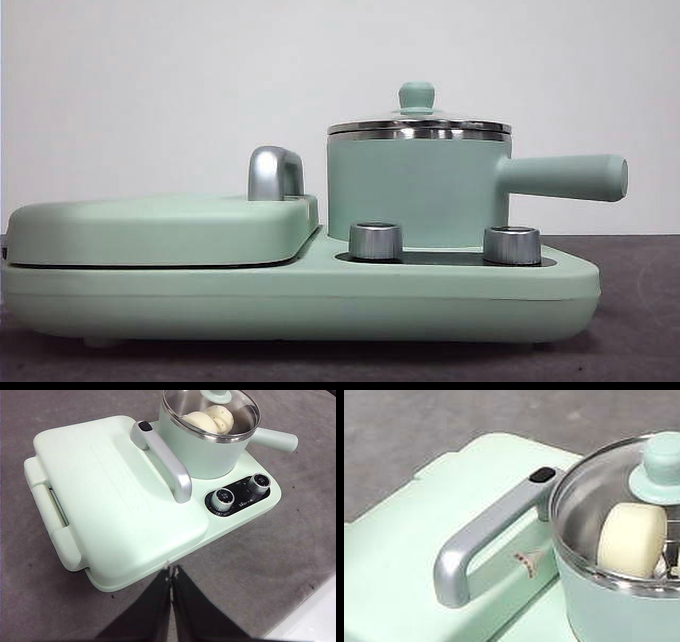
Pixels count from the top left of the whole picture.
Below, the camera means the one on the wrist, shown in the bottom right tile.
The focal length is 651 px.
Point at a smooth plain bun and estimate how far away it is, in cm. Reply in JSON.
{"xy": [631, 536], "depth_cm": 43.7}
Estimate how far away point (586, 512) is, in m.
0.449
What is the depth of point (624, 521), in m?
0.442
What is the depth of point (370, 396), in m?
0.908
